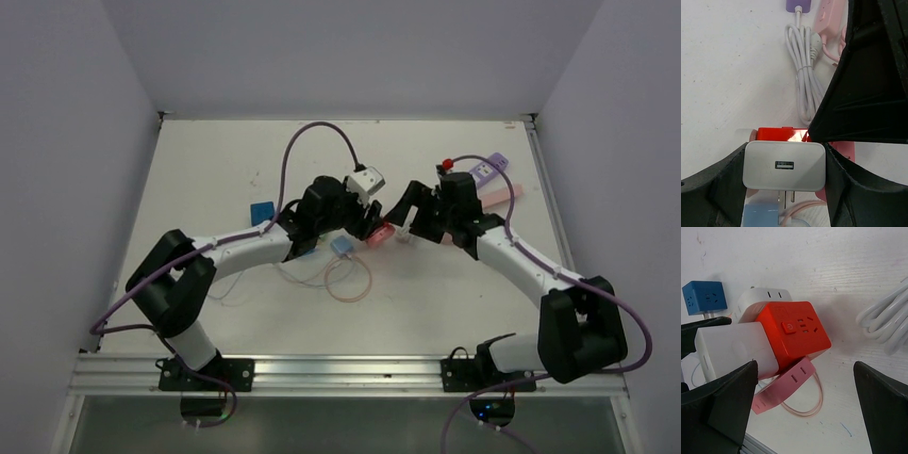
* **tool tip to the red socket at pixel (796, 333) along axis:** 38 millimeters.
